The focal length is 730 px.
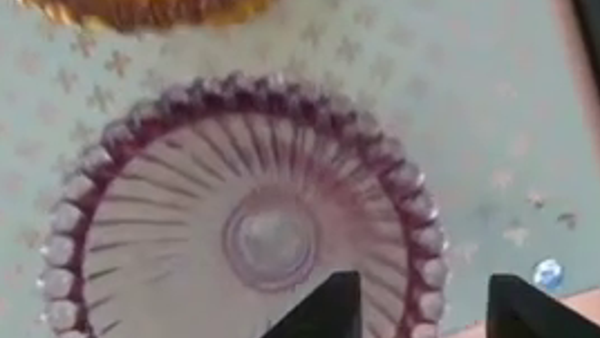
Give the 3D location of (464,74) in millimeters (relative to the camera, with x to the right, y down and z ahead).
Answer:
(46, -26, 198)

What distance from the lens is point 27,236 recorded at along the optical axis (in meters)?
0.205

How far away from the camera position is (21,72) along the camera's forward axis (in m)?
0.205

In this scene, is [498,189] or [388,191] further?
[498,189]

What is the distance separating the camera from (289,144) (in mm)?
133

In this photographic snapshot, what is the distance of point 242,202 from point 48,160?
90 mm

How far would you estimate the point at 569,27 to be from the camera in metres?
0.333

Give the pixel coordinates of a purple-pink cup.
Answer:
[245, 256]

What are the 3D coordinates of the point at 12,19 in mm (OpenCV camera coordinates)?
(-78, -41, 205)

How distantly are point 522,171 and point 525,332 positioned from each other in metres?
0.120

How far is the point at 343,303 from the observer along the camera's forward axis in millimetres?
92

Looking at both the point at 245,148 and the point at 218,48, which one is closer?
the point at 245,148

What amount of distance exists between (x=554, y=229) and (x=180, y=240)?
110 millimetres

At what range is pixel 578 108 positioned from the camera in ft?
0.644

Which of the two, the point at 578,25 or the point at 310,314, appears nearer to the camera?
the point at 310,314

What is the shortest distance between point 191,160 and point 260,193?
0.014m

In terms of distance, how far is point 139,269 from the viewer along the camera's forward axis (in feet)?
0.437

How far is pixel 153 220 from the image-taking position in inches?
5.26
